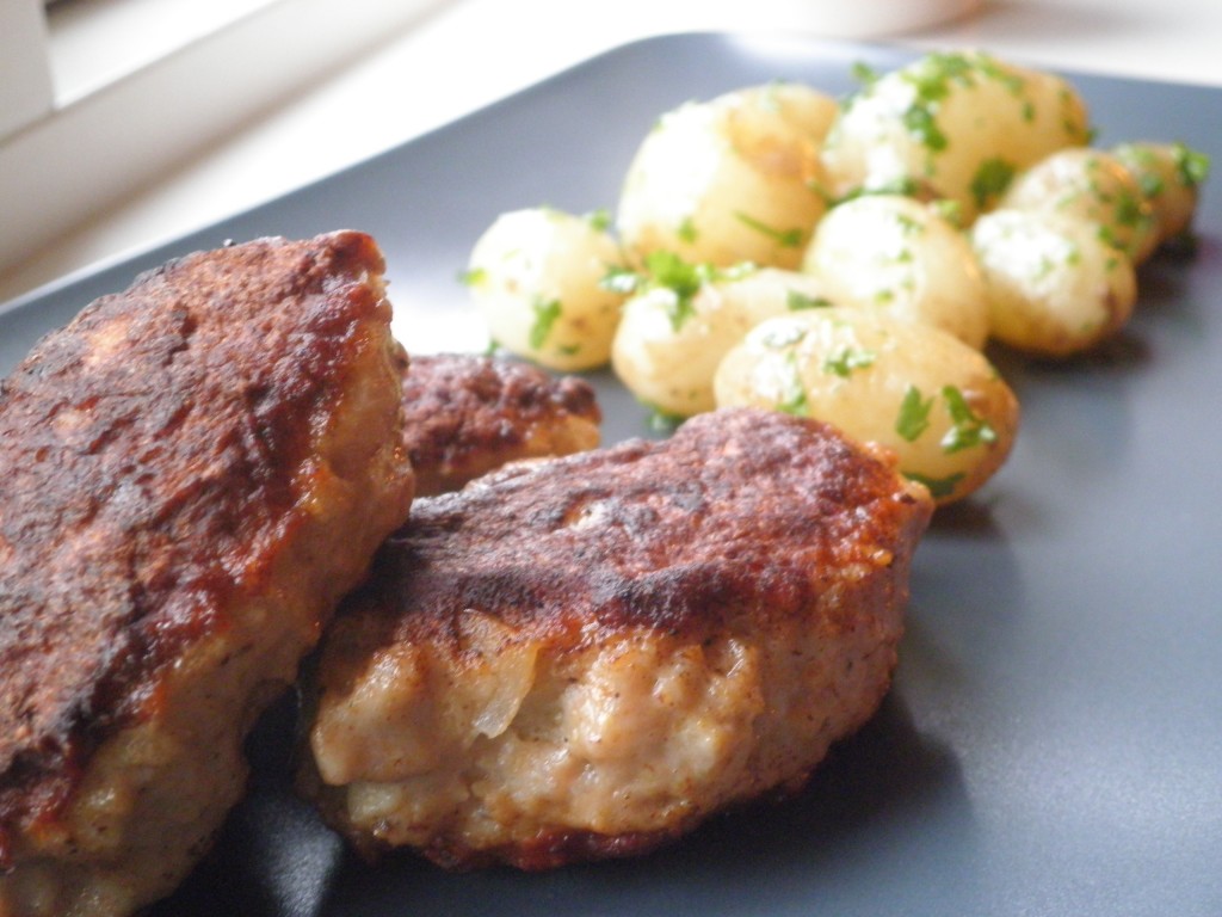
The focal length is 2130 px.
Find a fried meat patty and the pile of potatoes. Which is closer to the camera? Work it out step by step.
Fried meat patty: pixel (613, 644), depth ≈ 25.5 cm
Pile of potatoes: pixel (851, 253), depth ≈ 36.0 cm
Comparison: 25.5 < 36.0
Closer to the camera: fried meat patty
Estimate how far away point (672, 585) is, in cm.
25.9
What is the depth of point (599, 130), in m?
0.450
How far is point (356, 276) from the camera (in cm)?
27.0
